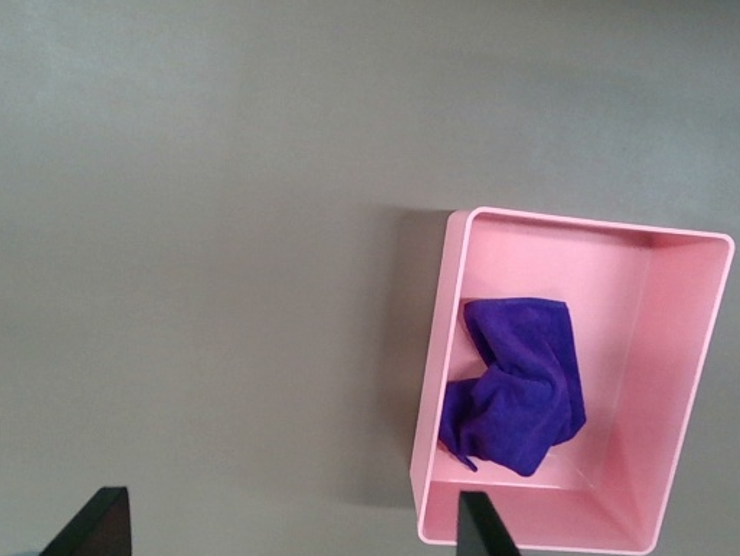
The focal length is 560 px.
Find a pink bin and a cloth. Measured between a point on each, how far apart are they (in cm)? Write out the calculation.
Pink bin: pixel (639, 286), depth: about 59.3 cm
Cloth: pixel (504, 416), depth: about 56.3 cm
Offset across the image: about 20.3 cm
Depth offset = 59.3 - 56.3 = 3.0 cm
Distance = sqrt(offset across the image^2 + depth offset^2) = sqrt(20.3^2 + 3.0^2) = 20.5 cm
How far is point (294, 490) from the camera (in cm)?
62.5
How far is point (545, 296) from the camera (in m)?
0.590
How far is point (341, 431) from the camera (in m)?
0.612
